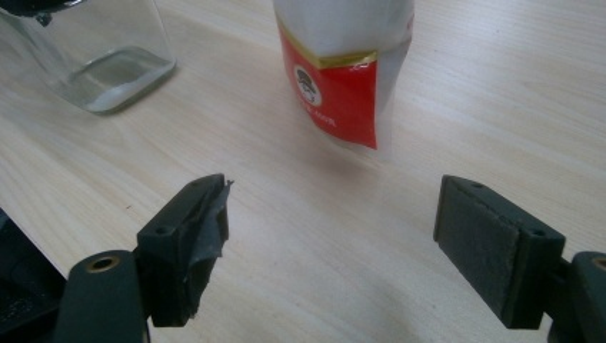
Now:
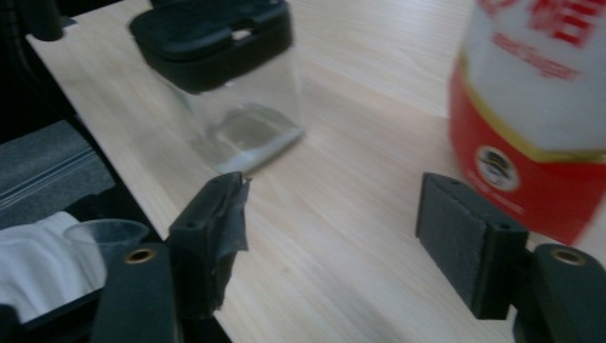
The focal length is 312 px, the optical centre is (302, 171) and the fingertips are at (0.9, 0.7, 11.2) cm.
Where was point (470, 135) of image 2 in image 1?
[288, 58]
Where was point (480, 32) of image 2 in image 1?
out of view
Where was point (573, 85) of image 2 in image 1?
out of view
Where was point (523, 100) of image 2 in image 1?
[299, 13]
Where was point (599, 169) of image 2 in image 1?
[364, 68]
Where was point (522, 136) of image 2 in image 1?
[306, 48]
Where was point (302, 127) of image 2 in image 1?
[173, 62]
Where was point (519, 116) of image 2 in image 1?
[300, 29]
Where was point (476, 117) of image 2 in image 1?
[285, 40]
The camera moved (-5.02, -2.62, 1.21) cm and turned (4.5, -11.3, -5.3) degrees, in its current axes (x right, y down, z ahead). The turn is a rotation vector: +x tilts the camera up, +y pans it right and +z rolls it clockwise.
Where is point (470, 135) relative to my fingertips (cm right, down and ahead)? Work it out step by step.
Match in image 1: (288, 58)
Lens distortion: small
Corrected for the turn = (288, 58) rotated by (-4.5, 11.3, 5.3) degrees = (359, 86)
Parallax in x = 359 - 470 = -111 px
Pixels from centre = 359 - 302 = 57 px
Depth = (focal length * move right - pixels from centre * move ahead) / parallax = (312 * (-5.02) - 57 * 1.21) / (-111) = (-1566.24 - 68.97) / (-111) = -1635.21 / (-111) = 14.7 cm
Right of the camera = (x - centre x) * depth / focal length = (470 - 302) * 14.7 / 312 = 7.9 cm
Down from the camera = (y - centre y) * depth / focal length = (135 - 171) * 14.7 / 312 = -1.7 cm
From the fingertips = (right, down, depth) - fingertips = (7.9, -1.7, 14.7) - (0.9, 0.7, 11.2) = (7.0, -2.4, 3.5) cm
If I closed now, would that point be between the fingertips? no
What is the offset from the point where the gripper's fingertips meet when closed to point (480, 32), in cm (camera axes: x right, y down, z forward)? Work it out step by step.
Match in image 1: out of view, so can't triangulate
Depth ≈ 12.8 cm
Right of the camera = (x - centre x) * depth / focal length = (480 - 302) * 12.8 / 312 = 7.3 cm
Down from the camera = (y - centre y) * depth / focal length = (32 - 171) * 12.8 / 312 = -5.7 cm
From the fingertips = (right, down, depth) - fingertips = (7.3, -5.7, 12.8) - (0.9, 0.7, 11.2) = (6.4, -6.4, 1.6) cm
If I closed now, would that point be between the fingertips? no
